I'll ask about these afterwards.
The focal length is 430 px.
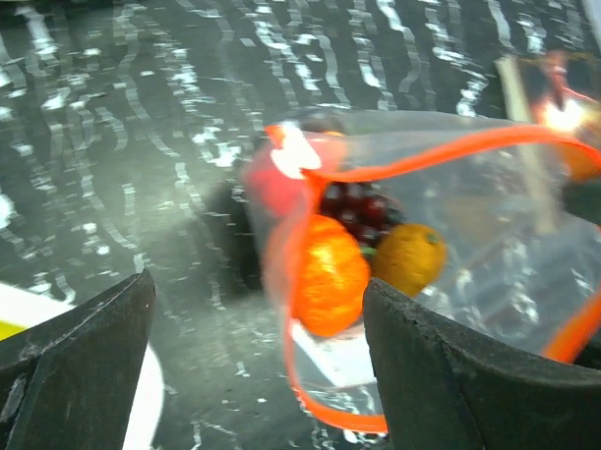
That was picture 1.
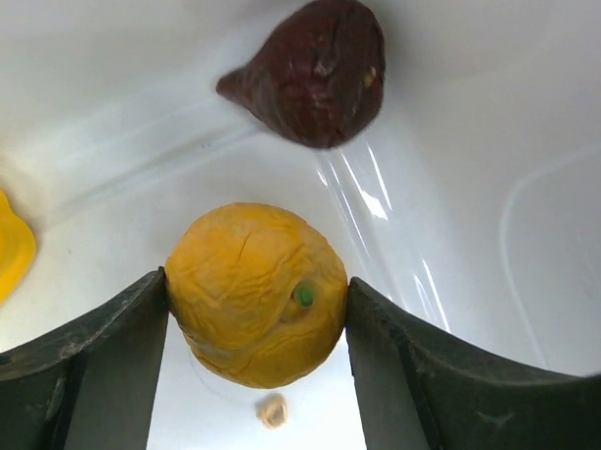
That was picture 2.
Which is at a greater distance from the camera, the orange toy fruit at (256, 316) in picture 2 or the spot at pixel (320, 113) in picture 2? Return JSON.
{"answer": "spot at pixel (320, 113) in picture 2"}
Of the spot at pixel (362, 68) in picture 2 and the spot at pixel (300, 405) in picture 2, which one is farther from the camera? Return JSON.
{"answer": "spot at pixel (300, 405) in picture 2"}
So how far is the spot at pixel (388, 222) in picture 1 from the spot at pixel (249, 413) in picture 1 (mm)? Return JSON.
{"answer_mm": 212}
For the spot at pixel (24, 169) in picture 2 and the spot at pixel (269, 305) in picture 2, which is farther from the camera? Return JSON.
{"answer": "spot at pixel (24, 169) in picture 2"}
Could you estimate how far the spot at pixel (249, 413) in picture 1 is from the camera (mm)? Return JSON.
{"answer_mm": 381}
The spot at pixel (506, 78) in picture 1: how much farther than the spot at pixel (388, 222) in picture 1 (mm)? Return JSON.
{"answer_mm": 177}
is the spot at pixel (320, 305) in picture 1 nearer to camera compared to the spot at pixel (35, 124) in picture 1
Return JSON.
{"answer": true}
